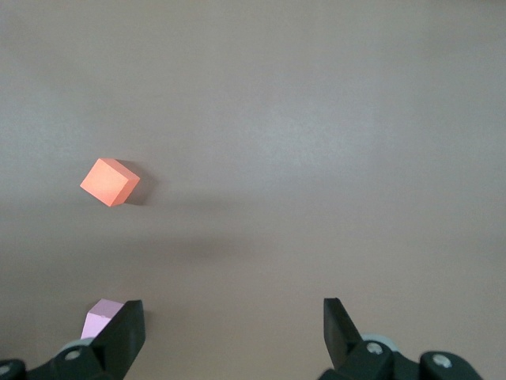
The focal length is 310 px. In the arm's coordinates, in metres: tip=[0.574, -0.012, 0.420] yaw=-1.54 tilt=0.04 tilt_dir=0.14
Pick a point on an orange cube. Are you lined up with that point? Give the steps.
Orange cube: at (109, 182)
Where the gripper would land: (248, 205)
Gap right in the picture: about -0.234 m
Gap up in the picture: about 0.050 m
Picture right, in the arm's axes = (cos(yaw), sin(yaw)) = (cos(-1.54), sin(-1.54)) = (0.031, -1.000)
Picture up, in the arm's axes = (-sin(yaw), cos(yaw)) = (1.000, 0.031)
Move = gap right * picture right + gap up * picture up = -0.234 * (0.031, -1.000) + 0.050 * (1.000, 0.031) = (0.043, 0.236) m
New position = tip + move = (0.574, -0.012) + (0.043, 0.236) = (0.617, 0.224) m
Distance to move = sqrt(0.043^2 + 0.236^2) = 0.240 m
Lined up (within 0.02 m)? 0.240 >= 0.02, so no
